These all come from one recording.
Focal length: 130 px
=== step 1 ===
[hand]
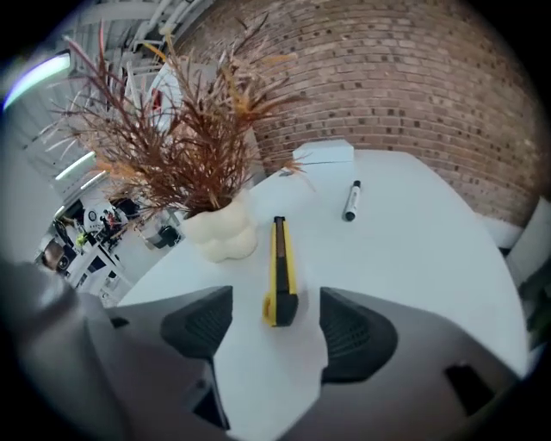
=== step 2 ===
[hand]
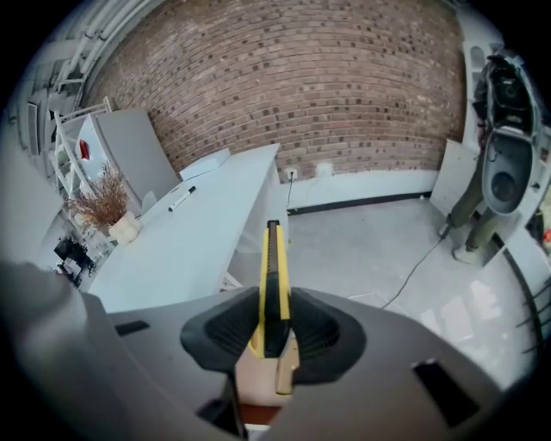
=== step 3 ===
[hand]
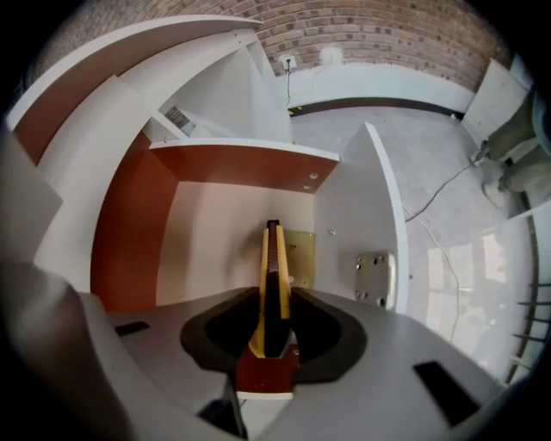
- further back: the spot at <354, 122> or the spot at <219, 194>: the spot at <354, 122>
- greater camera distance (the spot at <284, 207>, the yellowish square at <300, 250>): the spot at <284, 207>
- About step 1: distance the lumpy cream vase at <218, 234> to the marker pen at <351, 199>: 225 mm
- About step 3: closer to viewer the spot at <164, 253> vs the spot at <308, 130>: the spot at <164, 253>
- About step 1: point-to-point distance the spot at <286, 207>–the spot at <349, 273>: 178 mm
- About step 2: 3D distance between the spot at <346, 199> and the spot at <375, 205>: 358 mm
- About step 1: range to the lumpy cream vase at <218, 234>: 150 mm
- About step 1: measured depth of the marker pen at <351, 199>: 218 mm
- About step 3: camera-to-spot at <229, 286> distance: 189 mm
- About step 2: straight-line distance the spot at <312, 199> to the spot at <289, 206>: 246 mm
